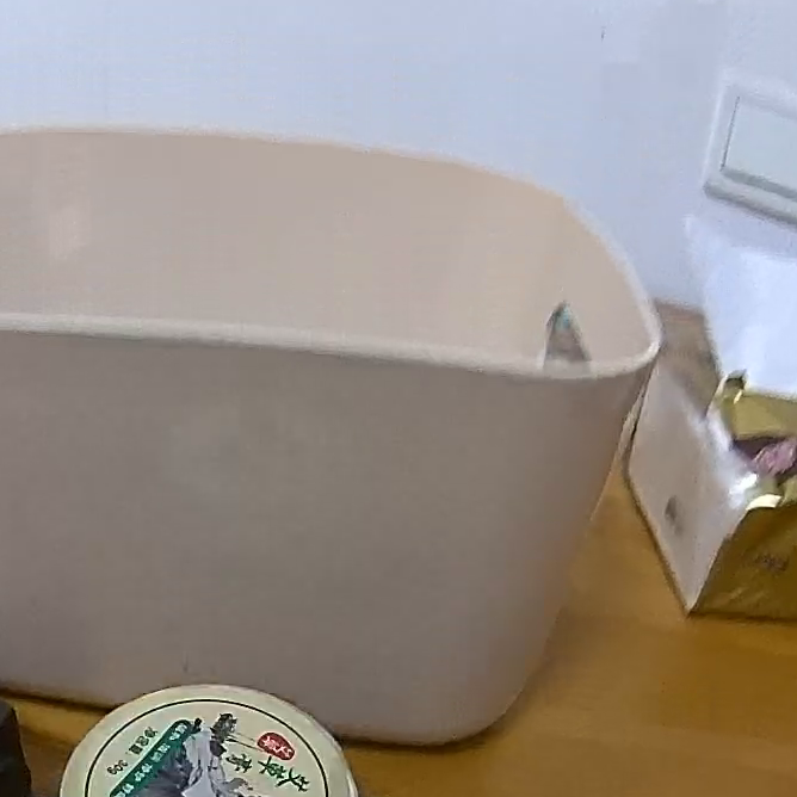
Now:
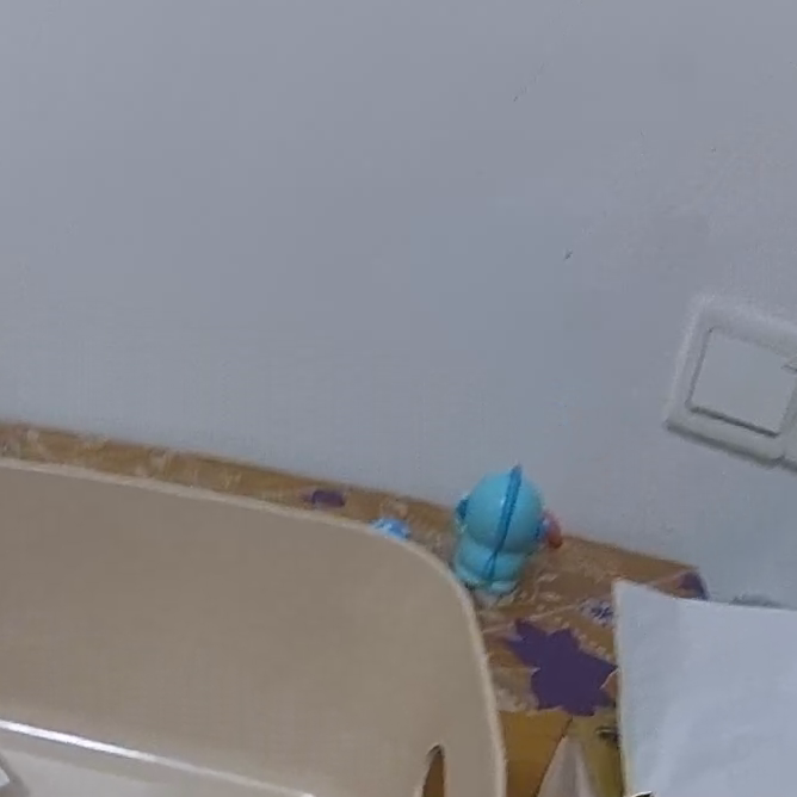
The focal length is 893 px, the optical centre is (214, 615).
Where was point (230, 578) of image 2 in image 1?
[349, 215]
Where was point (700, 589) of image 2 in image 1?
hidden
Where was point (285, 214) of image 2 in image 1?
[345, 5]
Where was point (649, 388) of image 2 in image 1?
[686, 154]
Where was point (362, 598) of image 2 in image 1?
[468, 224]
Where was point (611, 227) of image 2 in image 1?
[639, 10]
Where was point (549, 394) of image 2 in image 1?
[596, 160]
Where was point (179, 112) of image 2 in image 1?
out of view
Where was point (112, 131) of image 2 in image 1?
out of view
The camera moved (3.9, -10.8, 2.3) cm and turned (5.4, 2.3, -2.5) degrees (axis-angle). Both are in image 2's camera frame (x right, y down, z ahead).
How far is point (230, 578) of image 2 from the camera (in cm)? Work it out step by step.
Same point in image 1: (349, 215)
Lens distortion: too large to triangulate
Estimated depth ≈ 30.8 cm
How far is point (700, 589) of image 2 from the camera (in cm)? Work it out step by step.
Same point in image 1: hidden, so can't triangulate
Estimated depth ≈ 51.9 cm
